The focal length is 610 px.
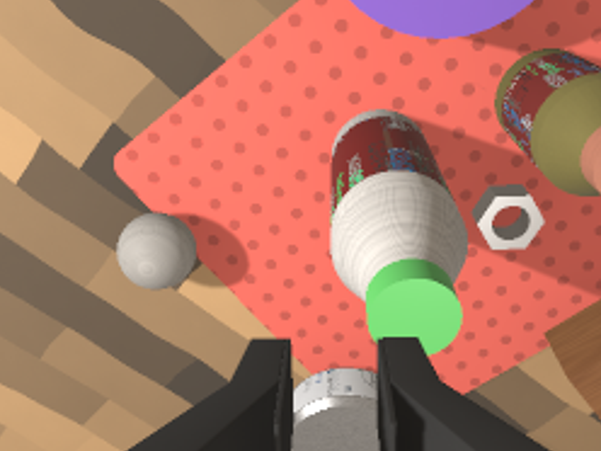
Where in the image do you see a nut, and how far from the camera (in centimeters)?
(512, 231), 34.3 centimeters

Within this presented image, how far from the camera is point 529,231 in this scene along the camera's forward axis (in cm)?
33.3

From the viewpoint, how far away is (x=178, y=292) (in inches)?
15.04

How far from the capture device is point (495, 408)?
41.0 cm

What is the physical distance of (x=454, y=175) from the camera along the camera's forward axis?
0.34 meters

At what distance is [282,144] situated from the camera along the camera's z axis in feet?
1.10

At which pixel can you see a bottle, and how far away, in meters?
(396,229), 0.211 meters

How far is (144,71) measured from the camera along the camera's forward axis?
32.5cm

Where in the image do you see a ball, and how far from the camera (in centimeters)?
(156, 250), 32.3 centimeters

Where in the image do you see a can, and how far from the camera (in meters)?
[338,432], 0.377 meters

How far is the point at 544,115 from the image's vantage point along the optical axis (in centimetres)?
25.1
